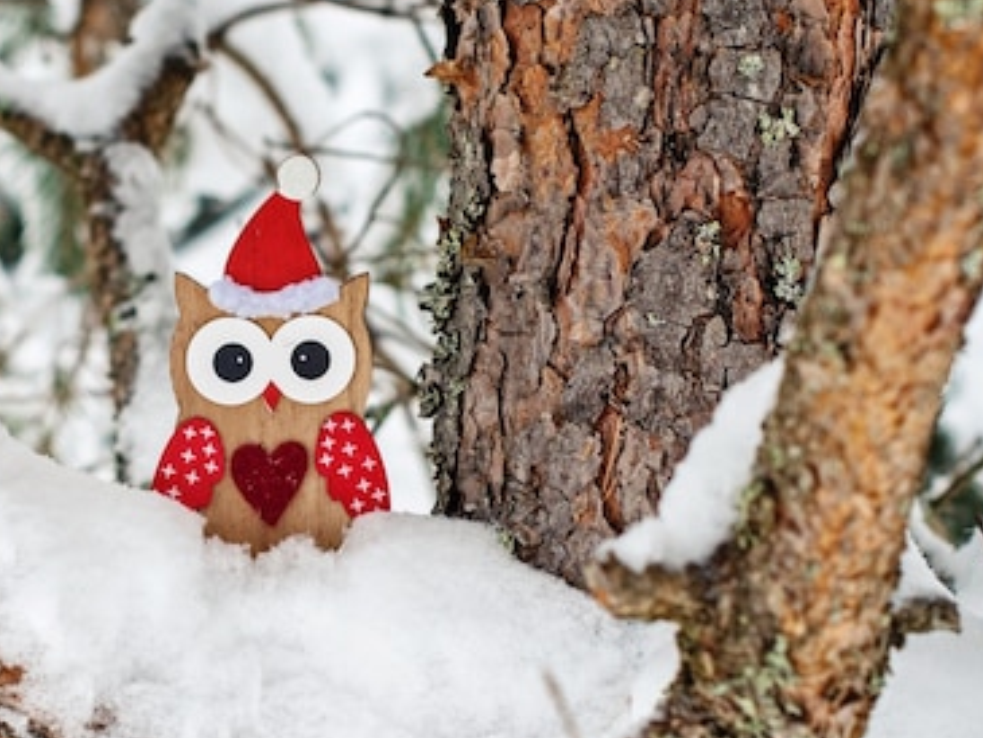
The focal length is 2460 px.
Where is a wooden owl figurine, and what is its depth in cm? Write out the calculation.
Pixel: (273, 389)
Opposite edges: (273, 545), (284, 162)
Size in pixels = sqrt((284 - 273)^2 + (545 - 162)^2) = 383 px
Actual size: about 12.0 cm
Distance = focal length * actual size / size in pixels = 2460 * 12.0 / 383 = 77.1 cm
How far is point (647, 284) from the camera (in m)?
0.75
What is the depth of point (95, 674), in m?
0.71
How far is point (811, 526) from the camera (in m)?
0.59
